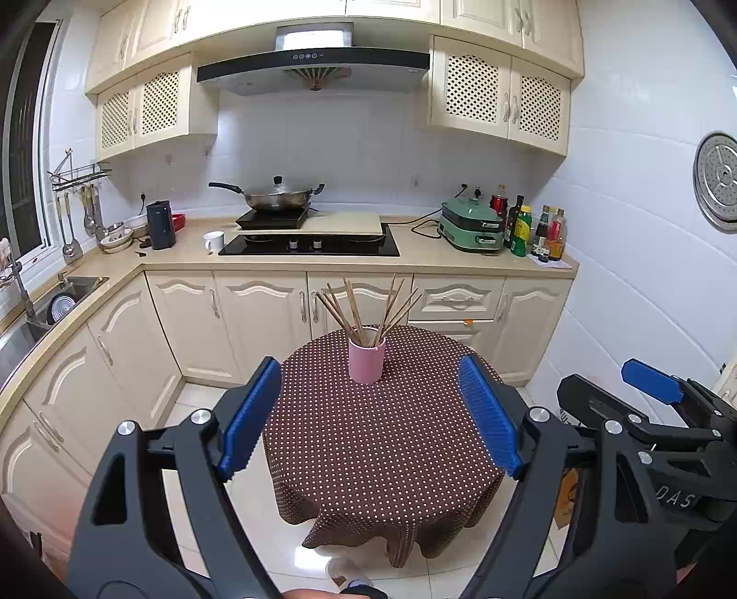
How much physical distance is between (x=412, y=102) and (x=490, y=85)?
0.435 meters

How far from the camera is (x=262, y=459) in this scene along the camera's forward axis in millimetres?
1026

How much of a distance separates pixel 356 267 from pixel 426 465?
723 millimetres

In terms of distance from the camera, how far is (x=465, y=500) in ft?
1.186

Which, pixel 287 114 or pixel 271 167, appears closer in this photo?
pixel 287 114

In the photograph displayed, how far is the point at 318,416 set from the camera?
1.743 ft

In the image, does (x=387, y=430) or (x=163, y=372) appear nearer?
(x=387, y=430)

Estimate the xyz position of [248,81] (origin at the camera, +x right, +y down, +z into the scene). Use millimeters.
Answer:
(-533, -886, 920)

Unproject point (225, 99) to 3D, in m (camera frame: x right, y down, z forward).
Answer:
(-0.779, -1.000, 1.147)

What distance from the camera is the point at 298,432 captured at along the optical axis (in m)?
0.489

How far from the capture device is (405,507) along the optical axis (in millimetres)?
357

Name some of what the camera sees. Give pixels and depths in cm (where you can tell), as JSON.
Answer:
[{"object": "kitchen counter", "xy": [460, 260], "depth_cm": 110.1}, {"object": "sink", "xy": [60, 299]}, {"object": "wok", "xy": [277, 196], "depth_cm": 107.2}, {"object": "brown dotted cloth", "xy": [382, 443], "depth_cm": 48.0}, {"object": "white mug", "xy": [214, 241], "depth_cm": 104.0}, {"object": "pink cup", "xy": [365, 361], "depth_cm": 59.0}]

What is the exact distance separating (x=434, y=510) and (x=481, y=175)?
60.48 inches

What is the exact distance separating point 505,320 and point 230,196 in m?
1.568

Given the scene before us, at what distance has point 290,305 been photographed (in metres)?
1.098

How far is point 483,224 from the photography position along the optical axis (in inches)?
42.81

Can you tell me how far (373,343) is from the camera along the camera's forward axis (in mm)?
618

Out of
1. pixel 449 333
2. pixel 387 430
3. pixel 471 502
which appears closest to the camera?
pixel 471 502
